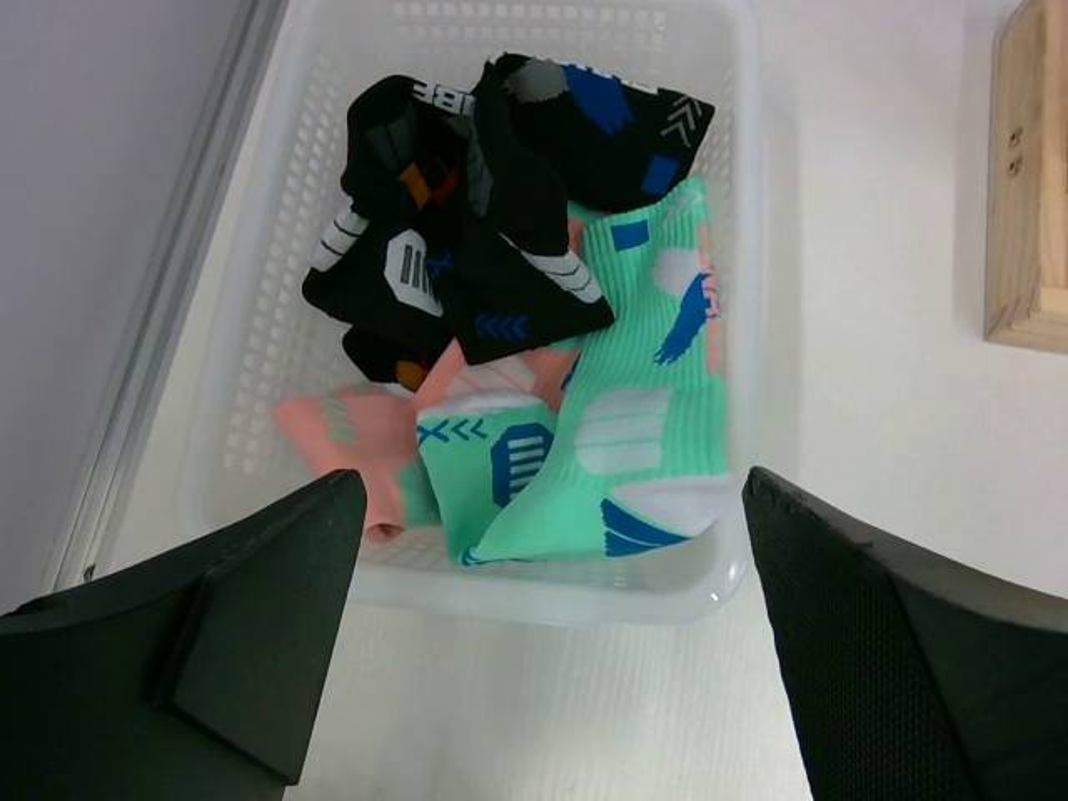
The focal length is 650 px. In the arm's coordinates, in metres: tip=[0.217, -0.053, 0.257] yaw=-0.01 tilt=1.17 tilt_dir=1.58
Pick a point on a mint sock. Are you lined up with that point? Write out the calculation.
Mint sock: at (631, 483)
Going straight down, the gripper lands at: (562, 541)
Error right in the image ~ 0.030 m
Error up in the image ~ 0.023 m
Image right, in the arm's axes = (cos(yaw), sin(yaw)) = (cos(-0.01), sin(-0.01)) = (1.000, -0.010)
Image up, in the arm's axes = (-sin(yaw), cos(yaw)) = (0.010, 1.000)
Move = error right * image right + error up * image up = 0.030 * (1.000, -0.010) + 0.023 * (0.010, 1.000) = (0.030, 0.023) m
Target = tip + move = (0.217, -0.053) + (0.030, 0.023) = (0.247, -0.030) m
Length of the move = sqrt(0.030**2 + 0.023**2) = 0.038 m
Lined up (within 0.02 m)? 0.038 >= 0.02, so no
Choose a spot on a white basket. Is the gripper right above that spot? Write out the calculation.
White basket: at (276, 346)
Going straight down, the gripper lands at: (562, 541)
Error right in the image ~ -0.154 m
Error up in the image ~ 0.104 m
Image right, in the arm's axes = (cos(yaw), sin(yaw)) = (cos(-0.01), sin(-0.01)) = (1.000, -0.010)
Image up, in the arm's axes = (-sin(yaw), cos(yaw)) = (0.010, 1.000)
Move = error right * image right + error up * image up = -0.154 * (1.000, -0.010) + 0.104 * (0.010, 1.000) = (-0.153, 0.106) m
Target = tip + move = (0.217, -0.053) + (-0.153, 0.106) = (0.064, 0.053) m
Length of the move = sqrt((-0.153)**2 + 0.106**2) = 0.186 m
Lined up (within 0.02 m)? 0.186 >= 0.02, so no
